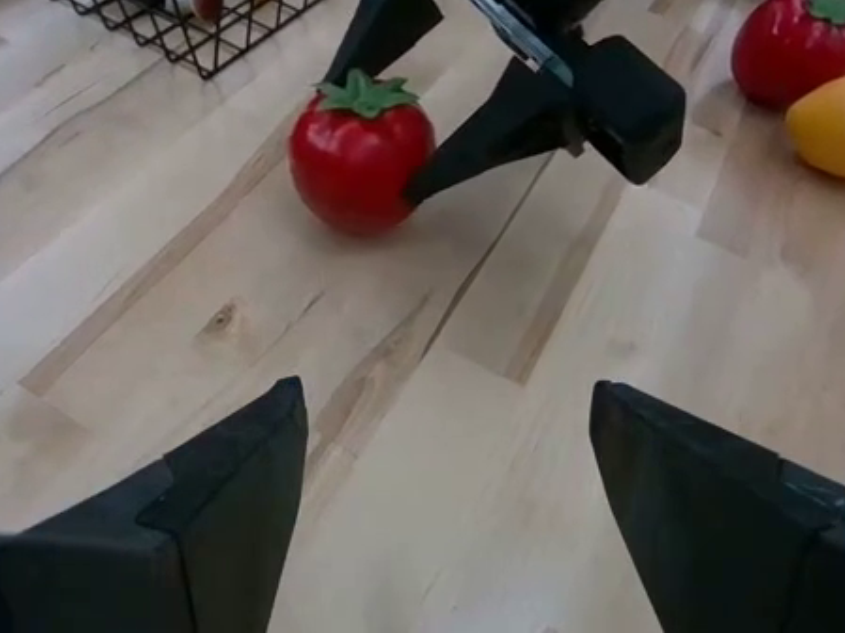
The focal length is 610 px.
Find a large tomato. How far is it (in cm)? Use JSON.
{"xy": [360, 146], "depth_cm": 25.6}
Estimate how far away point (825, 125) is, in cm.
33.7
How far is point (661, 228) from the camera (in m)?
0.324
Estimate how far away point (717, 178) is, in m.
0.351
